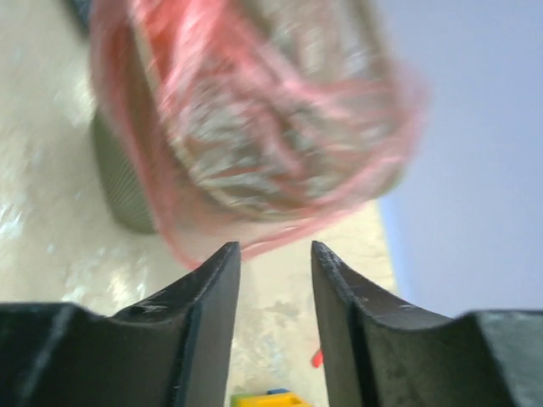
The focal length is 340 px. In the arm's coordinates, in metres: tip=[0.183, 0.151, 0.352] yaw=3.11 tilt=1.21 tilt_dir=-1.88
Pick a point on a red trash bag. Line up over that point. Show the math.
Red trash bag: pixel (263, 116)
Where the gripper would land: (119, 275)
Gap right in the image: about 0.026 m
Gap up in the image: about 0.098 m
Image right, in the arm's axes = (cos(yaw), sin(yaw)) = (cos(3.11), sin(3.11)) = (-1.000, 0.032)
Image up, in the arm's axes = (-sin(yaw), cos(yaw)) = (-0.032, -1.000)
Move = gap right * image right + gap up * image up = 0.026 * (-1.000, 0.032) + 0.098 * (-0.032, -1.000) = (-0.029, -0.097) m
Target = tip + move = (0.183, 0.151) + (-0.029, -0.097) = (0.154, 0.054) m
Distance to move = sqrt((-0.029)^2 + (-0.097)^2) = 0.101 m
Lined up before moving (within 0.02 m)? 0.101 >= 0.02, so no
